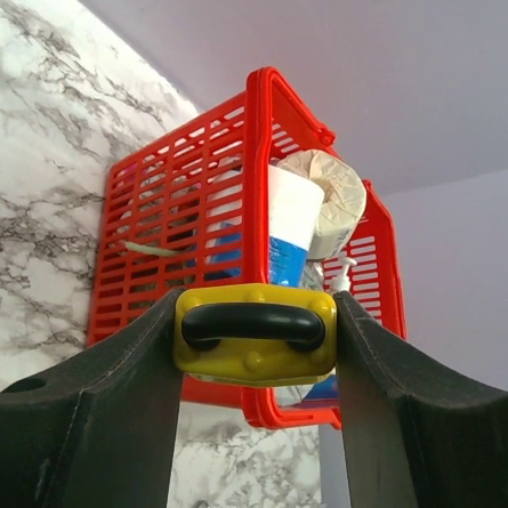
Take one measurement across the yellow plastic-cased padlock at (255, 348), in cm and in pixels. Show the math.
Actual size ≈ 2.8 cm
Edges: (255, 283), (255, 386)
Size in pixels = 386 - 283 = 103 px
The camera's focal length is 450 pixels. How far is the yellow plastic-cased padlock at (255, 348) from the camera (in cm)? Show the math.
Depth = focal length * actual size / size in pixels = 450 * 2.8 / 103 = 12.2 cm
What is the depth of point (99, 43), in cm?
56.1
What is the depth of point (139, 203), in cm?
47.0
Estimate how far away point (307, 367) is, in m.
0.12
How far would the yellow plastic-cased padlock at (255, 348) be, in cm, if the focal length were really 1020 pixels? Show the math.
Depth = focal length * actual size / size in pixels = 1020 * 2.8 / 103 = 27.7 cm
